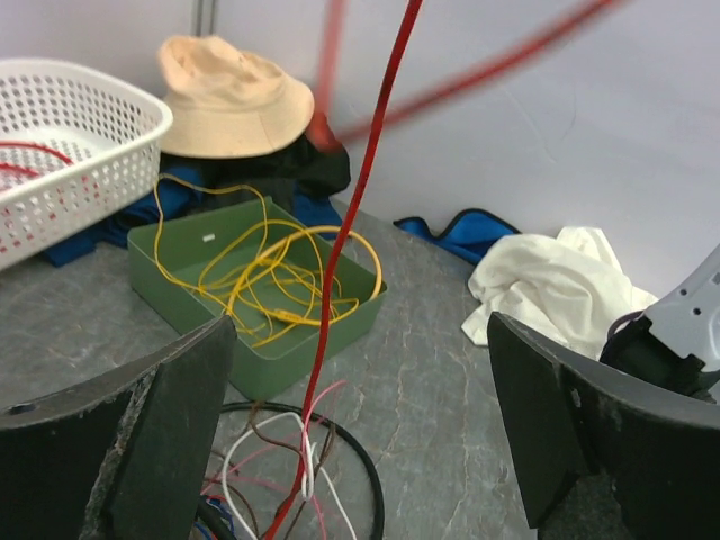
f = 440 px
Find the left/right offset of the green tray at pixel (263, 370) relative to the tips of the gripper. Answer: left 8.0 cm
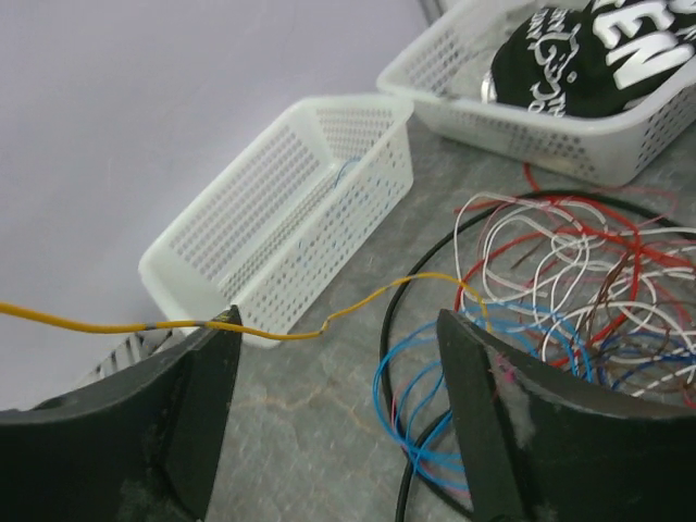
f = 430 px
Find the left/right offset of the black cloth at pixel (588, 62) relative to the tips of the gripper. Answer: right 20.2 cm
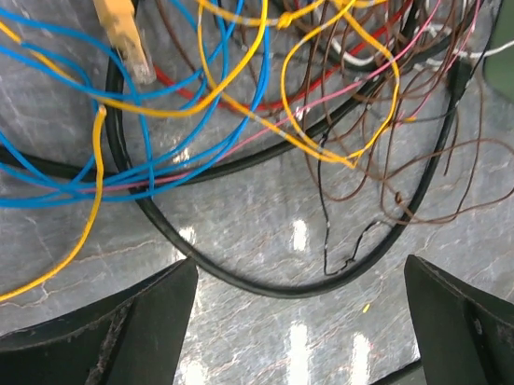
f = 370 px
Find the left/right offset of the yellow plug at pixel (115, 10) relative to the tips of the gripper. Answer: left 6.3 cm
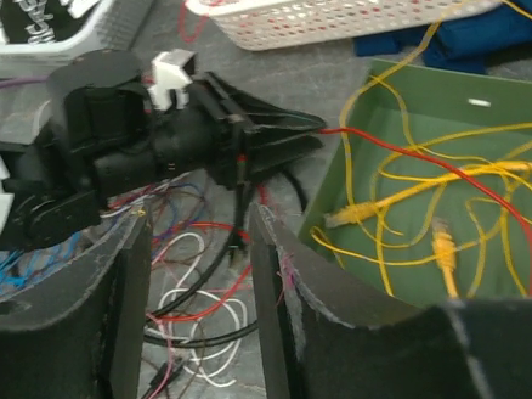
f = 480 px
Find the left/right offset of the green tray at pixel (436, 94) relative to the tips of the gripper. Answer: right 20.4 cm
